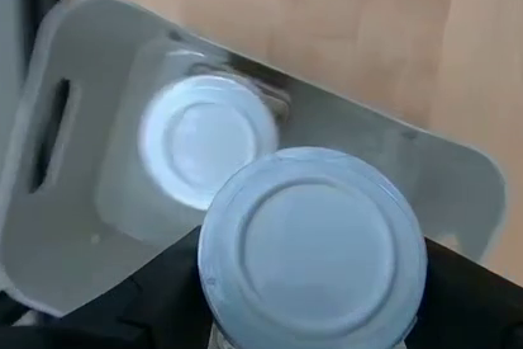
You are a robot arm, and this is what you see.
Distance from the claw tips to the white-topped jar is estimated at 0.03 meters.
